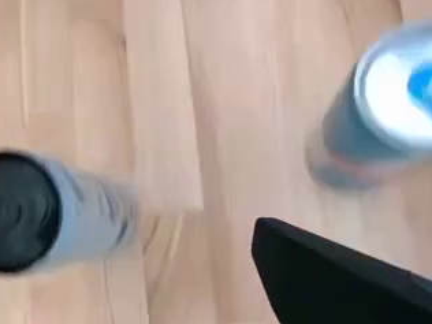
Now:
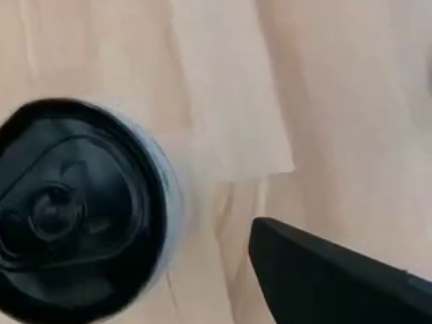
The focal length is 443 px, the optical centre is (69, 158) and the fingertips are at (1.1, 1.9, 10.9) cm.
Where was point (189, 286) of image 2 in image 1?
[119, 284]
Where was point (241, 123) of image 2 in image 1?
[169, 171]
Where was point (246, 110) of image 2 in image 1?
[174, 161]
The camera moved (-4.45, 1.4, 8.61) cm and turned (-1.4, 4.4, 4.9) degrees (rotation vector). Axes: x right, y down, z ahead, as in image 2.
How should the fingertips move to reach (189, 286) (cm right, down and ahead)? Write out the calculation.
In image 1: (119, 284)
Lens distortion: small
Without the rotation = (119, 284) rotated by (1.4, -4.4, -4.9) degrees = (95, 268)
Disparity in x = 95 − 189 = -94 px
Pixels from centre = 95 − 69 = 26 px
Depth = (focal length × move right − pixels from centre × move ahead) / disparity = (443 × (-4.45) − 26 × 8.61) / (-94) = (-1971.35 − 223.86) / (-94) = -2195.21 / (-94) = 23.4 cm
Right of the camera = (x − centre x) × depth / focal length = (189 − 69) × 23.4 / 443 = 6.3 cm
Down from the camera = (y − centre y) × depth / focal length = (286 − 158) × 23.4 / 443 = 6.8 cm
From the fingertips = (right, down, depth) − fingertips = (6.3, 6.8, 23.4) − (1.1, 1.9, 10.9) = (5.2, 4.9, 12.5) cm
Between the fingers? no
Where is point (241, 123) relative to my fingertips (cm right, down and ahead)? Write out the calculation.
In image 1: (169, 171)
Lens distortion: small
Without the rotation = (169, 171) rotated by (1.4, -4.4, -4.9) degrees = (134, 153)
Disparity in x = 134 − 241 = -107 px
Pixels from centre = 134 − 69 = 65 px
Depth = (focal length × move right − pixels from centre × move ahead) / disparity = (443 × (-4.45) − 65 × 8.61) / (-107) = (-1971.35 − 559.65) / (-107) = -2531 / (-107) = 23.7 cm
Right of the camera = (x − centre x) × depth / focal length = (241 − 69) × 23.7 / 443 = 9.2 cm
Down from the camera = (y − centre y) × depth / focal length = (123 − 158) × 23.7 / 443 = -1.9 cm
From the fingertips = (right, down, depth) − fingertips = (9.2, -1.9, 23.7) − (1.1, 1.9, 10.9) = (8.1, -3.8, 12.8) cm
Between the fingers? no
